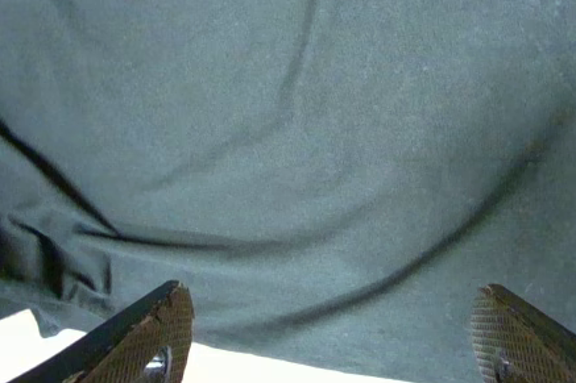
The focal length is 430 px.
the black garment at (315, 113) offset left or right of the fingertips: left 1.0 cm
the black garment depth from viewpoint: 26.1 cm
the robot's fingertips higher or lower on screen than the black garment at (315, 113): lower
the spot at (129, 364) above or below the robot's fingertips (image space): below
